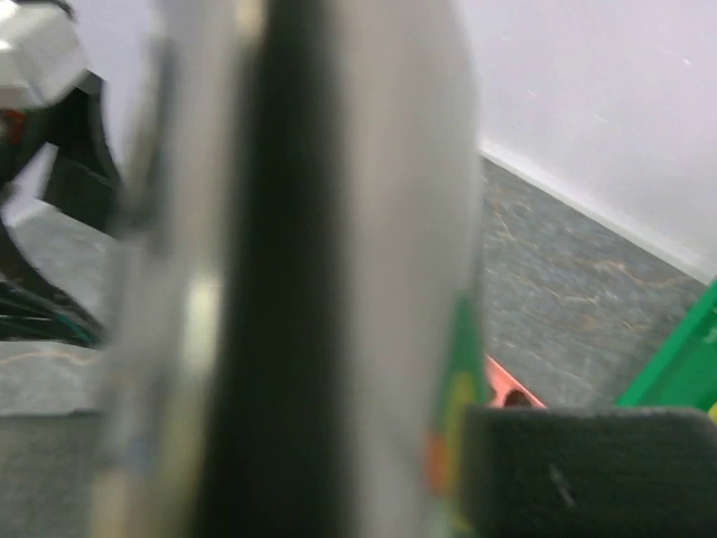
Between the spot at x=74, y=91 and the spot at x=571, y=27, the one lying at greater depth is the spot at x=571, y=27.
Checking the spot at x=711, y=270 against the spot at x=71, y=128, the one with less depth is the spot at x=71, y=128.
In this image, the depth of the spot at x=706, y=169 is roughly 0.452 metres.
